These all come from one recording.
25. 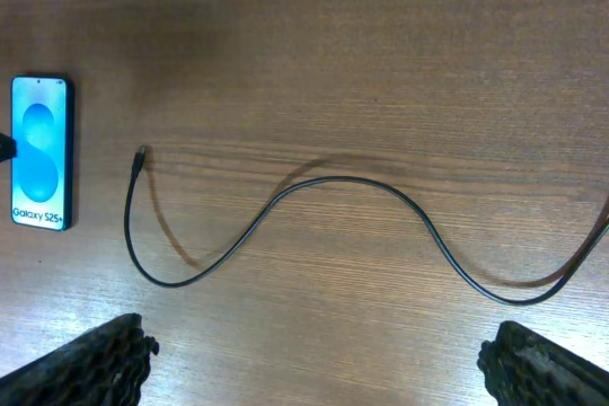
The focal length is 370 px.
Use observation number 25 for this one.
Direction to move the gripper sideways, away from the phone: right.
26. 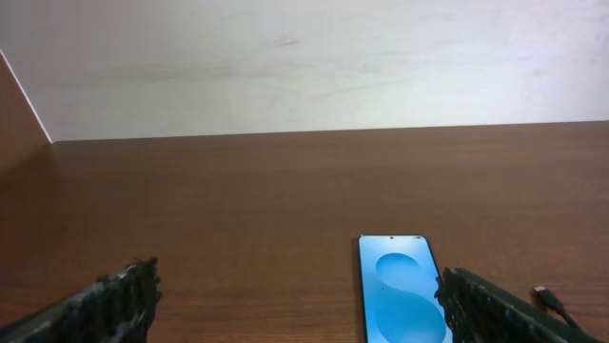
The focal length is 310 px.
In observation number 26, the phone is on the right.
